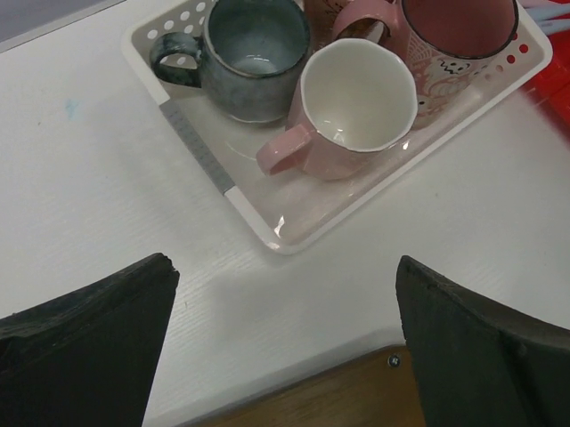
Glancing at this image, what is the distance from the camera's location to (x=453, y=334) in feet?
0.30

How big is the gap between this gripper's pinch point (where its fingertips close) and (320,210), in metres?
0.21

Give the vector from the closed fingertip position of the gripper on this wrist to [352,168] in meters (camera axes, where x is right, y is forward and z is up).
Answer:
(0.051, 0.141, 0.052)

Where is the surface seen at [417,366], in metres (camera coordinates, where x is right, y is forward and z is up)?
(0.042, 0.120, -0.049)

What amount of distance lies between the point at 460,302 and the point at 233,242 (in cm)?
26.9

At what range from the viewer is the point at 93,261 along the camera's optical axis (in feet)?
1.09

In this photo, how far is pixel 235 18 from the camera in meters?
0.31

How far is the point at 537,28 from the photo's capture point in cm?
31.9

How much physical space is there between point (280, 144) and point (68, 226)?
208 millimetres

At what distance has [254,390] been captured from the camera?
0.33 meters

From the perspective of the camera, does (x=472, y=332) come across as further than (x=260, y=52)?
No

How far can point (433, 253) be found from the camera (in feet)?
1.19

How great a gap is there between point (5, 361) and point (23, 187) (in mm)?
330

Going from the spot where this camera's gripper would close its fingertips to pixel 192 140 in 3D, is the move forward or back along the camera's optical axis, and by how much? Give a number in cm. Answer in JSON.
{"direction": "forward", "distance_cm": 12.5}

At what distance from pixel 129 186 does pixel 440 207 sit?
0.954 ft

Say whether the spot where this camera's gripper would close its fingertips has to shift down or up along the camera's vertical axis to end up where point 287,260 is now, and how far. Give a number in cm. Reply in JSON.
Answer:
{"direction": "down", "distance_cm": 2.4}

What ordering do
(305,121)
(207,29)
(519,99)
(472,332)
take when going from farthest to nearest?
1. (519,99)
2. (207,29)
3. (305,121)
4. (472,332)

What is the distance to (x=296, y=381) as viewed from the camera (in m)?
0.33

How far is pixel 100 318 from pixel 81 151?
0.30 meters

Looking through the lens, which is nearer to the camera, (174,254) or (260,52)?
(174,254)

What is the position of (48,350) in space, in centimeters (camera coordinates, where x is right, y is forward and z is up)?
(-4.7, 7.6, -2.7)

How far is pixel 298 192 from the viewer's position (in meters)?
0.36

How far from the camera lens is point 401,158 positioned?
37.1cm

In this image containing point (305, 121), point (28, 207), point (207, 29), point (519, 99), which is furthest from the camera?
point (519, 99)

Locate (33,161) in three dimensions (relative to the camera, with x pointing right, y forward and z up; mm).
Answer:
(-221, 343, 46)

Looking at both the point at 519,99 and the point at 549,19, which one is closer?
the point at 549,19

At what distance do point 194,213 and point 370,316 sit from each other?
0.602ft
